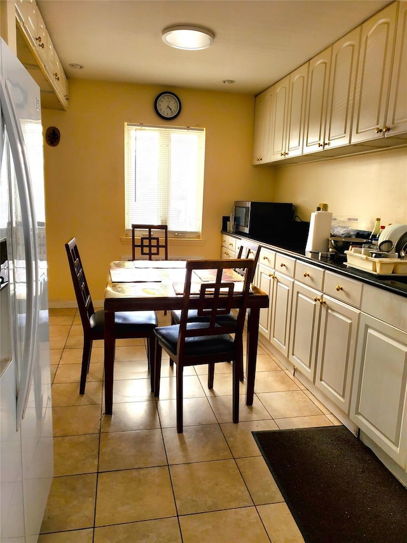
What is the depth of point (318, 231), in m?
2.787
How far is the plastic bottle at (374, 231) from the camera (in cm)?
263.1
